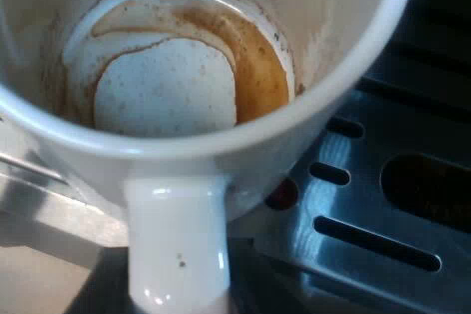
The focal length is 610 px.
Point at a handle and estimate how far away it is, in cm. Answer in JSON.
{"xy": [178, 254], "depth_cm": 9.3}
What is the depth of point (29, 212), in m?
0.192
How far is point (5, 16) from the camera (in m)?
0.130
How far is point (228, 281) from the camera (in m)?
0.094
